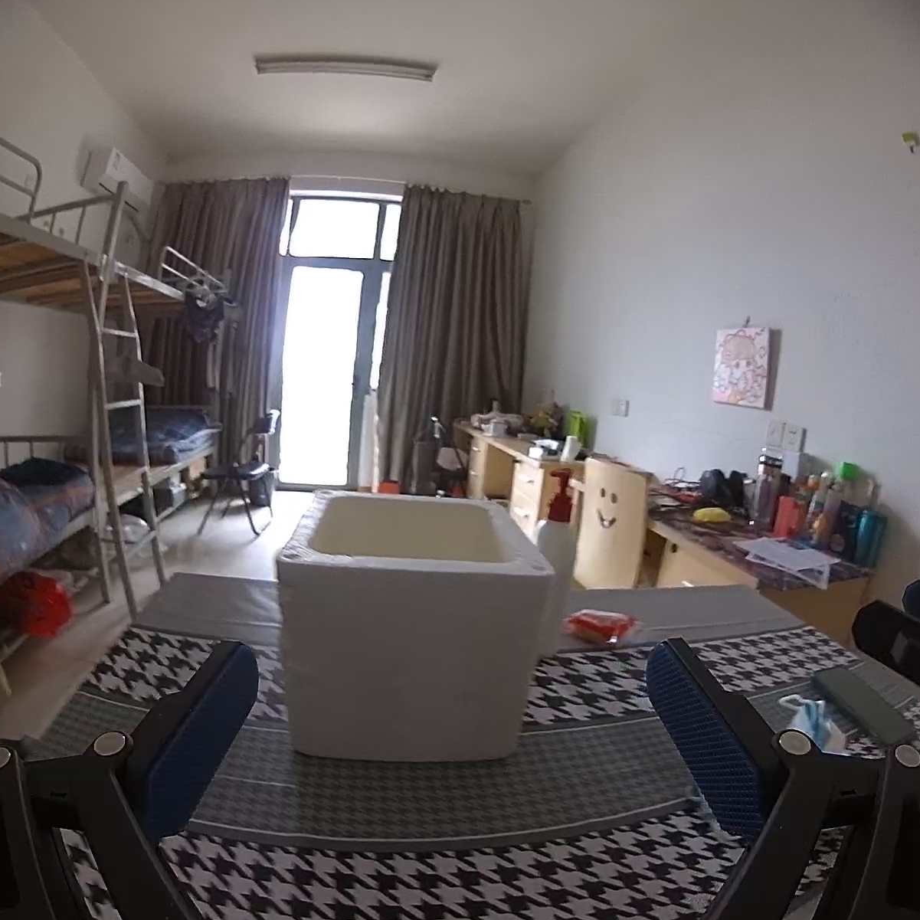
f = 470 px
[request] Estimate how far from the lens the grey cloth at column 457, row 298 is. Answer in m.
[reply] 3.647 metres
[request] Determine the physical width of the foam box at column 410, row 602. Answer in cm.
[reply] 16.3 centimetres
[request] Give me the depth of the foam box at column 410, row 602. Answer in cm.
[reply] 27.7 centimetres
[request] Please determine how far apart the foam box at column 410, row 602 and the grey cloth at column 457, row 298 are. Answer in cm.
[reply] 381.0 centimetres
